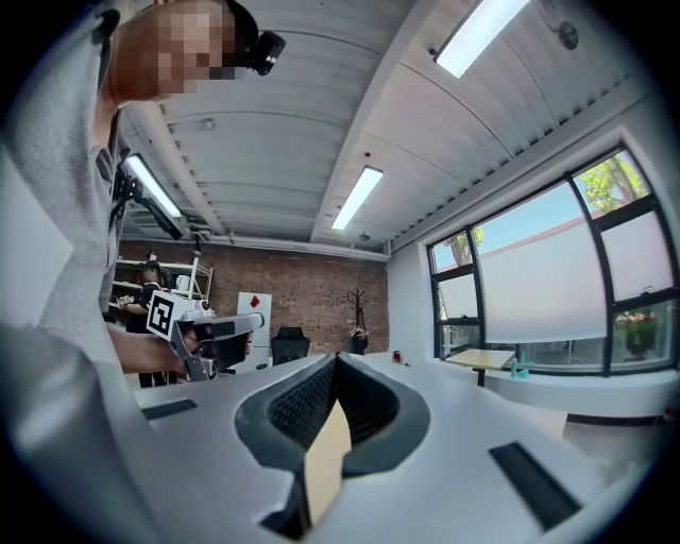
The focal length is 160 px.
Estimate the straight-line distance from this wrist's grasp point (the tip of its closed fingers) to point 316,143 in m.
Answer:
1.916

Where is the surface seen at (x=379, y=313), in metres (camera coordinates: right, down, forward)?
(0.924, 0.899, 3.579)

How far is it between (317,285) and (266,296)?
3.759ft

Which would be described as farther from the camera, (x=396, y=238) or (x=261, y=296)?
(x=396, y=238)

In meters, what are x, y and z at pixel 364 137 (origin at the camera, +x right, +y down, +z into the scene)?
(0.251, -1.362, 1.297)

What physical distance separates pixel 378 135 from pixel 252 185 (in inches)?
67.81

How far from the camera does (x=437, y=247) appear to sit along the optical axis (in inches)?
113.13

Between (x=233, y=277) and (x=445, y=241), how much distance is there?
4.129 metres

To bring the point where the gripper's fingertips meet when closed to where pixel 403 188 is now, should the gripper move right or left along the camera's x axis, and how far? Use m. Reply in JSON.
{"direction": "right", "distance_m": 0.887}

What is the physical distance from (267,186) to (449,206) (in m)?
2.747

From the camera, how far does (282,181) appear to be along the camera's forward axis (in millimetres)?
1886

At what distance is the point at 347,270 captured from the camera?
3.590 m

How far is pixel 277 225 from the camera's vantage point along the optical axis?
296.2cm

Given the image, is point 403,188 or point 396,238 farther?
point 396,238

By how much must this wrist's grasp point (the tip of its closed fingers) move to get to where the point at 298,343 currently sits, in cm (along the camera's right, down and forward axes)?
(-53.5, 84.5, 186.1)

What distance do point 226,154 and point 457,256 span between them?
12.030ft

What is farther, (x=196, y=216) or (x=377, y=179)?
(x=196, y=216)

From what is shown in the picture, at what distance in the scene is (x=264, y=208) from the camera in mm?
2431

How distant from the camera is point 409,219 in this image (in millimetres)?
2727

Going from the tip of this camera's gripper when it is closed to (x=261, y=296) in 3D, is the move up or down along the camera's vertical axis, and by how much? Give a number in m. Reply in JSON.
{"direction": "down", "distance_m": 0.295}

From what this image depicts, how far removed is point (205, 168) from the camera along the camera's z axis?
1460mm

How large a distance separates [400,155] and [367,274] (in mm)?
2592

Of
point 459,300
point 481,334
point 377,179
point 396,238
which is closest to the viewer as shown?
point 377,179

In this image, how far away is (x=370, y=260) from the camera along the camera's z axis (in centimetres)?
381.3

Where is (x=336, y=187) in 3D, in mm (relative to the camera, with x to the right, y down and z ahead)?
(-40, -1042, 1773)

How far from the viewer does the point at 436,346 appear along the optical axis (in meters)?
2.535

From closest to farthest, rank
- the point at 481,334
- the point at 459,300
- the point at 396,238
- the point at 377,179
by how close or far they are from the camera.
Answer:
the point at 377,179
the point at 481,334
the point at 459,300
the point at 396,238
